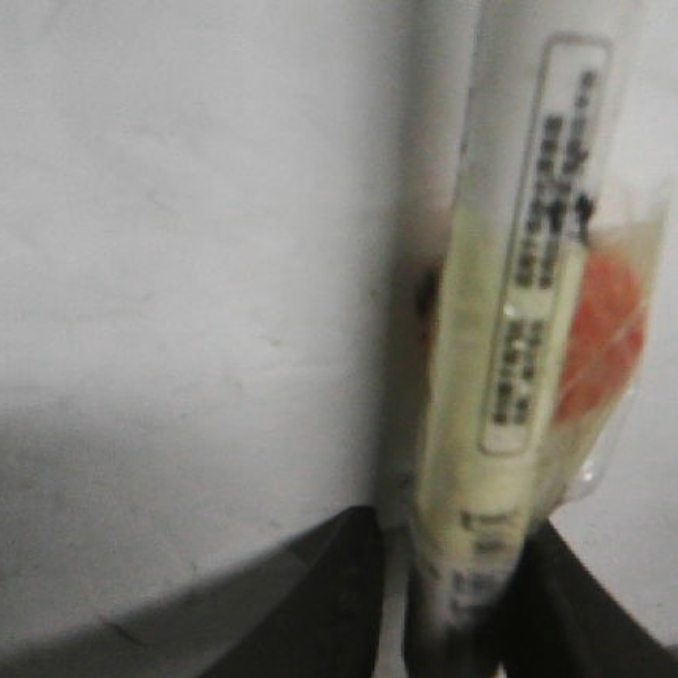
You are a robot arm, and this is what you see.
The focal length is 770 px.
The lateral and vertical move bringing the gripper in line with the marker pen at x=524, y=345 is 0.9 centimeters right and 4.2 centimeters up.
